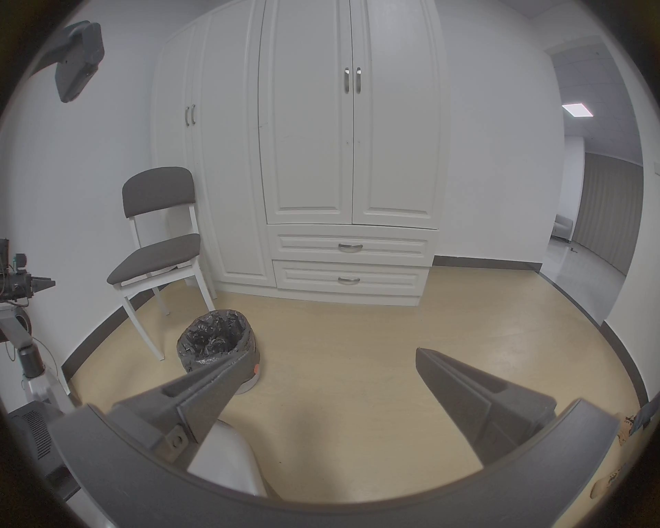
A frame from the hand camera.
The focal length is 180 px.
<question>Can you tell how far the surface at (328, 398) is from the camera?</question>
<answer>~51.3 centimetres</answer>
<question>Depth check: which is nearer the camera, the surface at (244, 287) or the surface at (389, 351)?</question>
<answer>the surface at (389, 351)</answer>
<question>Please report the distance between the lens and the surface at (352, 318).</question>
<answer>~86.9 centimetres</answer>
<question>Estimate the distance that separates the surface at (389, 351) and the surface at (260, 310).</question>
<answer>~68.1 centimetres</answer>
<question>I'm trying to figure out how much farther back the surface at (184, 287) is than the surface at (260, 310). Any idea?</question>
<answer>~17.7 centimetres</answer>
<question>what's the real distance the surface at (352, 318) to the surface at (244, 287)</question>
<answer>~67.2 centimetres</answer>
<question>Say the depth of the surface at (242, 242).</question>
<answer>~87.8 centimetres</answer>
<question>Measure the straight-line distance from the surface at (184, 287) to the surface at (242, 242).</question>
<answer>~72.1 centimetres</answer>
